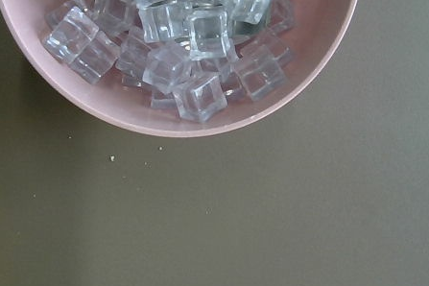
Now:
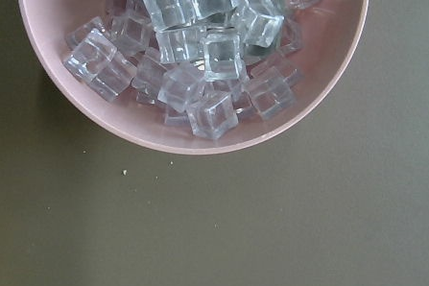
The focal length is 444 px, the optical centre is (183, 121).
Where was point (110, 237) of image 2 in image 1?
[99, 225]
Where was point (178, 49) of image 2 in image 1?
[163, 27]
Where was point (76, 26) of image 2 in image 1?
[56, 5]
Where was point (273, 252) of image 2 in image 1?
[266, 239]
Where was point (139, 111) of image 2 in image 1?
[124, 94]
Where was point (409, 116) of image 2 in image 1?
[406, 98]
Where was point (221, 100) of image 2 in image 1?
[208, 80]
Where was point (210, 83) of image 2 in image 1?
[197, 62]
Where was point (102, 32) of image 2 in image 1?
[84, 11]
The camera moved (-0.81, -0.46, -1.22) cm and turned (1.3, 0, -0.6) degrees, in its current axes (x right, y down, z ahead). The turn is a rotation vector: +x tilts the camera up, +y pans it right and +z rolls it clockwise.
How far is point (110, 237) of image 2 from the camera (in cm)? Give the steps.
Same point in image 1: (99, 225)
Lens distortion: small
Without the rotation = (99, 225) rotated by (-1.3, 0, 0.6) degrees = (97, 235)
Disparity in x = 97 − 110 = -13 px
Pixels from centre = 97 − 183 = -86 px
Depth = (focal length × move right − pixels from centre × move ahead) / disparity = (444 × (-0.81) − (-86) × (-1.22)) / (-13) = (-359.64 − 104.92) / (-13) = -464.56 / (-13) = 35.7 cm
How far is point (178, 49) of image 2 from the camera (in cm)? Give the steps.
Same point in image 1: (163, 27)
Lens distortion: small
Without the rotation = (163, 27) rotated by (-1.3, 0, 0.6) degrees = (164, 37)
Disparity in x = 164 − 178 = -14 px
Pixels from centre = 164 − 183 = -19 px
Depth = (focal length × move right − pixels from centre × move ahead) / disparity = (444 × (-0.81) − (-19) × (-1.22)) / (-14) = (-359.64 − 23.18) / (-14) = -382.82 / (-14) = 27.3 cm
